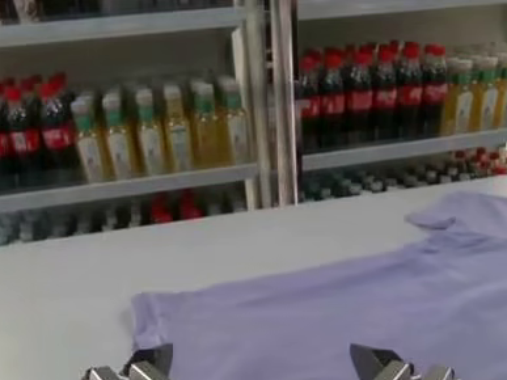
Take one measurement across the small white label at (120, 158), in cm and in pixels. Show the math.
Physical span ≈ 11.1 cm
Opposite edges: (115, 132), (125, 178)
Span in the image = √((125 − 115)² + (178 − 132)²) = 47 px
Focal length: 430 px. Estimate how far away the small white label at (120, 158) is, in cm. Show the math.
Distance = focal length × physical span ÷ span in the image = 430 × 11.1 ÷ 47 = 101.6 cm
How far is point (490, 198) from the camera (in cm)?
56.5
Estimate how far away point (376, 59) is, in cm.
112.0
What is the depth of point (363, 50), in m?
1.216
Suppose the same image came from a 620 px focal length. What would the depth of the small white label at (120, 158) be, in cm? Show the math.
Distance = focal length × physical span ÷ span in the image = 620 × 11.1 ÷ 47 = 146.4 cm
